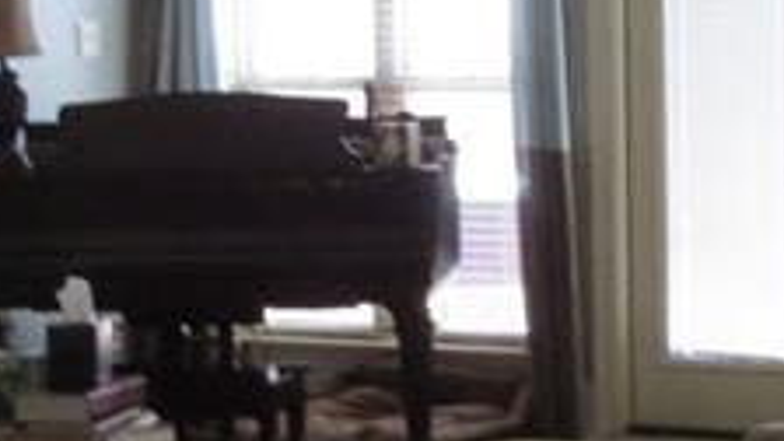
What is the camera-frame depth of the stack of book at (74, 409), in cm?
469.5
